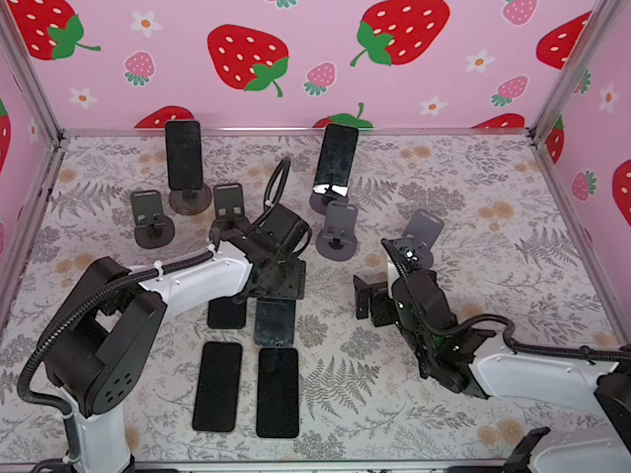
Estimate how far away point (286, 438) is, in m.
0.807
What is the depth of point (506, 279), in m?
0.986
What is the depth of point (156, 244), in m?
1.040
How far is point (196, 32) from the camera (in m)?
1.072
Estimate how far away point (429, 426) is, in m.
0.820
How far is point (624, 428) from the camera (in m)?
0.455
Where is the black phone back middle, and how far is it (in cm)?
(184, 172), 102.3 cm
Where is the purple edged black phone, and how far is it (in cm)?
(215, 406), 83.2 cm
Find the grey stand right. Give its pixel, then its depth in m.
(422, 230), 0.951 m
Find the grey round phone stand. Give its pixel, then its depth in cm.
(154, 230), 105.5 cm
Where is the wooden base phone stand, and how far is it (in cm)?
(183, 201), 110.1 cm
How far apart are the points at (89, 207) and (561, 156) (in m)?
1.089
